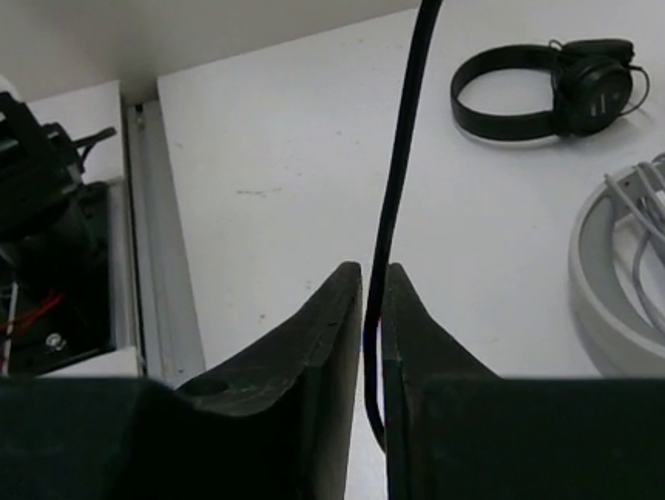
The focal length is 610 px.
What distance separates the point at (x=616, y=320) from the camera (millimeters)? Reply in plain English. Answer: From where the picture was taken, the point at (x=616, y=320) is about 334mm away.
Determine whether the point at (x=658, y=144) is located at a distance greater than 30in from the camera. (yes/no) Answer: No
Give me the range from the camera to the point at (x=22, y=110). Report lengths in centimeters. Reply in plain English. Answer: The distance from the camera to the point at (x=22, y=110) is 39.4cm.
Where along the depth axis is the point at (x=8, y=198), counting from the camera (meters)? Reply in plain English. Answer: The estimated depth of the point at (x=8, y=198) from the camera is 0.404m.
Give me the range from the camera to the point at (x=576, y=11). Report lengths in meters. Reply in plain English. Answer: The point at (x=576, y=11) appears at a camera distance of 0.676m.
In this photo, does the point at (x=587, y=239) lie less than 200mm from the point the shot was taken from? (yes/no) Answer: No
